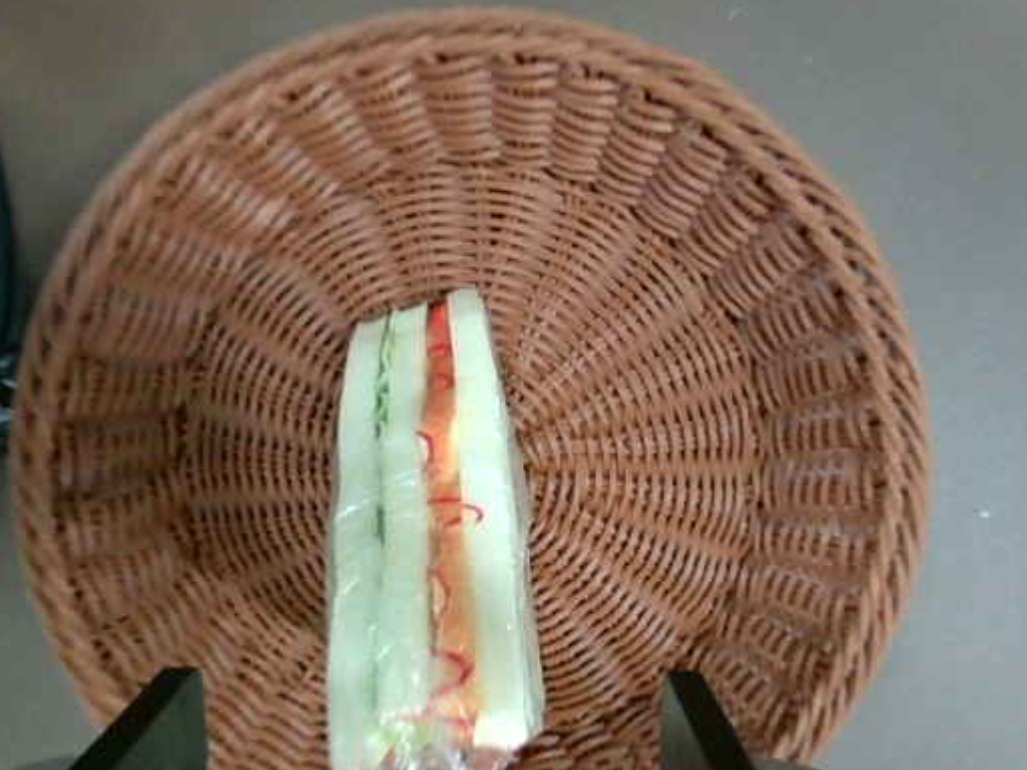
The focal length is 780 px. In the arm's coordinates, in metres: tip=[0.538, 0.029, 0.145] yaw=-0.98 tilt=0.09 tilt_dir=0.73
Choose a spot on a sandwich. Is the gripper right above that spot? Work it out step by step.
Sandwich: pixel (426, 582)
Going straight down, the gripper lands at: (448, 634)
Offset right in the picture: about -0.006 m
Offset up in the picture: about 0.010 m
Picture right, in the arm's axes = (cos(yaw), sin(yaw)) = (cos(-0.98), sin(-0.98)) = (0.557, -0.830)
Picture up, in the arm's axes = (-sin(yaw), cos(yaw)) = (0.830, 0.557)
Move = offset right * picture right + offset up * picture up = -0.006 * (0.557, -0.830) + 0.010 * (0.830, 0.557) = (0.005, 0.011) m
New position = tip + move = (0.538, 0.029) + (0.005, 0.011) = (0.543, 0.040) m
Length of the move = sqrt(0.005^2 + 0.011^2) = 0.012 m
Lined up (within 0.02 m)? 0.012 < 0.02, so yes
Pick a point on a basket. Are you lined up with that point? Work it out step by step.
Basket: pixel (715, 339)
Going straight down, the gripper lands at: (448, 634)
Offset right in the picture: about 0.091 m
Offset up in the picture: about 0.074 m
Picture right, in the arm's axes = (cos(yaw), sin(yaw)) = (cos(-0.98), sin(-0.98)) = (0.557, -0.830)
Picture up, in the arm's axes = (-sin(yaw), cos(yaw)) = (0.830, 0.557)
Move = offset right * picture right + offset up * picture up = 0.091 * (0.557, -0.830) + 0.074 * (0.830, 0.557) = (0.112, -0.034) m
New position = tip + move = (0.538, 0.029) + (0.112, -0.034) = (0.650, -0.005) m
Length of the move = sqrt(0.112^2 + (-0.034)^2) = 0.117 m
Lined up (within 0.02 m)? 0.117 >= 0.02, so no
